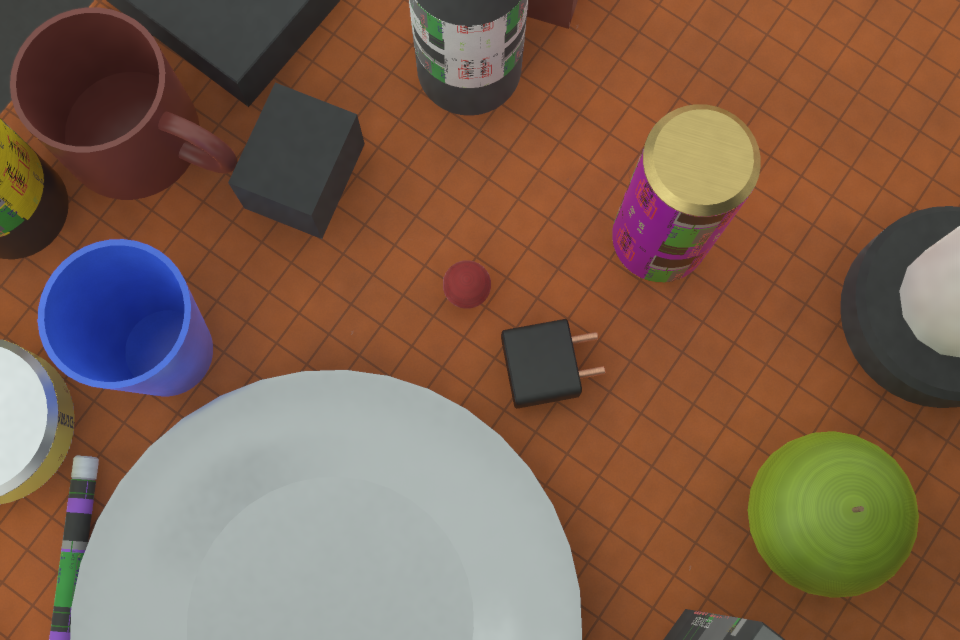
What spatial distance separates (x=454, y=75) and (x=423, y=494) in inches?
8.67

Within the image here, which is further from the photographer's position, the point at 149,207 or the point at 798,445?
the point at 149,207

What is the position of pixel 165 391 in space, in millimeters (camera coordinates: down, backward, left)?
(37, -621, 161)

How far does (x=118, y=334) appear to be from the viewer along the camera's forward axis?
25.37 inches

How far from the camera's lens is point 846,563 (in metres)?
0.570

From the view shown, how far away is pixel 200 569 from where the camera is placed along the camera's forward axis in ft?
2.072

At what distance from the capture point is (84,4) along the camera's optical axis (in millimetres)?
1688

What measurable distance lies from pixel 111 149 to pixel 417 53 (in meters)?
0.167

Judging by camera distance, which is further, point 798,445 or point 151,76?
point 151,76

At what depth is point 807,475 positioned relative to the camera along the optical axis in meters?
0.579

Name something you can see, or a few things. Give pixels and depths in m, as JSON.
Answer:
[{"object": "cup", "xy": [124, 321], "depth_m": 0.645}, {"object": "can", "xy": [684, 191], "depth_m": 0.539}]

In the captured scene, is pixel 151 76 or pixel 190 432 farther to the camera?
pixel 151 76

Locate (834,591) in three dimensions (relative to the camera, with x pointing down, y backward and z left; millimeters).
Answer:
(131, -583, -170)

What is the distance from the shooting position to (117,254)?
0.579 meters

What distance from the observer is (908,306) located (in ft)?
2.035

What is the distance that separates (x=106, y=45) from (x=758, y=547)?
1.414 ft

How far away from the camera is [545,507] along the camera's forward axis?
62.2cm

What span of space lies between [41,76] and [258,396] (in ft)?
0.666
